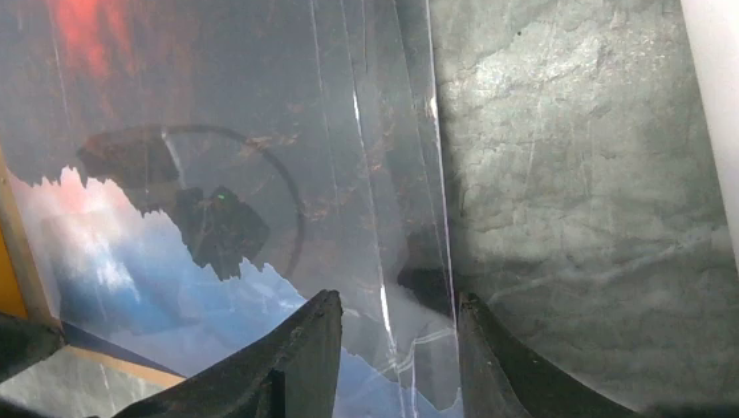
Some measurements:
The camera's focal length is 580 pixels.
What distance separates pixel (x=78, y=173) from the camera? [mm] Roughly 289 mm from the viewpoint.
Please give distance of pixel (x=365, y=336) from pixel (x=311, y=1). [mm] Roughly 98 mm.
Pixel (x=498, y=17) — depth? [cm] 12.6 cm from the camera.
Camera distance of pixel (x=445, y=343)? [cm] Somewhere near 15.7 cm.
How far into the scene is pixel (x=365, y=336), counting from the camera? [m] I'd estimate 0.178 m.
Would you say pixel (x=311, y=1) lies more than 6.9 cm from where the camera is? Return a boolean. true
